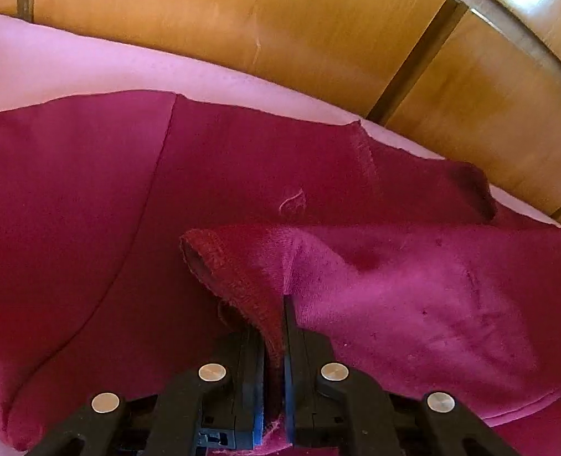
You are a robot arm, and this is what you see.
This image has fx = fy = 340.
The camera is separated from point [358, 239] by 6.1 inches.
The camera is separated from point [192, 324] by 4.6 inches.
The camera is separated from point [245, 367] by 3.4 inches.
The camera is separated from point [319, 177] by 7.5 inches.
